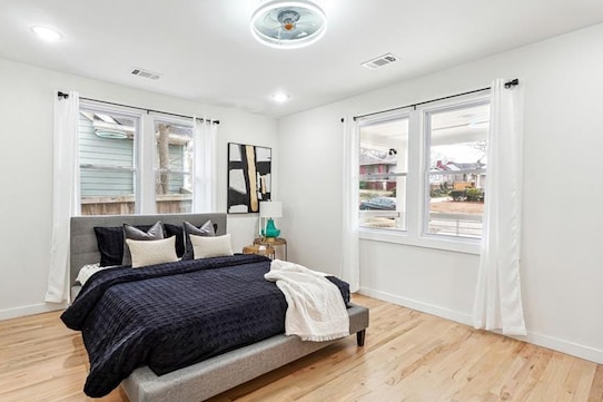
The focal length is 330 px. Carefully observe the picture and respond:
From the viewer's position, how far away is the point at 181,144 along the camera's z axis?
4529 mm

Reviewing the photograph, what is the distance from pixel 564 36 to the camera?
2.77 metres

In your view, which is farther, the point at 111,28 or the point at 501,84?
the point at 501,84

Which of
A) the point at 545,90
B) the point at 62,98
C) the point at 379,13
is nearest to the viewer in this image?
the point at 379,13

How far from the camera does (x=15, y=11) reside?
7.47 ft

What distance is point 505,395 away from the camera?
7.31ft

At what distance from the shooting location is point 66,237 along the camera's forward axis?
11.2 ft

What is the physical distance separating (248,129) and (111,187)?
2.13 meters

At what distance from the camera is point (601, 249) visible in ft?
8.73

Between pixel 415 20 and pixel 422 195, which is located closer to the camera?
pixel 415 20

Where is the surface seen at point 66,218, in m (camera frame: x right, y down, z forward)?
(-2.50, 0.19, 3.42)

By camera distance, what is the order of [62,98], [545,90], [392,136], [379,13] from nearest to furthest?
[379,13]
[545,90]
[62,98]
[392,136]

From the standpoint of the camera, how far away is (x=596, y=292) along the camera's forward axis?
269 centimetres

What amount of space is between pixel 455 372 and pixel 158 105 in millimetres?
4257

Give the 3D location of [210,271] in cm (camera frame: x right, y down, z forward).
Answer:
(-86, 66, 311)

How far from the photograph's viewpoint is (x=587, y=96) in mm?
2699

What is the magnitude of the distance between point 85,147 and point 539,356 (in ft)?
16.1

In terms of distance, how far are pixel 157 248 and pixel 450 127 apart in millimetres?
3377

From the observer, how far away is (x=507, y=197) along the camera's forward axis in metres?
3.03

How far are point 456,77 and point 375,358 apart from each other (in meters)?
2.81

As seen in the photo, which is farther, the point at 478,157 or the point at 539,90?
the point at 478,157

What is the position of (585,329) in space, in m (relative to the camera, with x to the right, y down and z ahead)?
(2.24, 1.01, 2.74)

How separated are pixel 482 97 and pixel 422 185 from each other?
1.07m
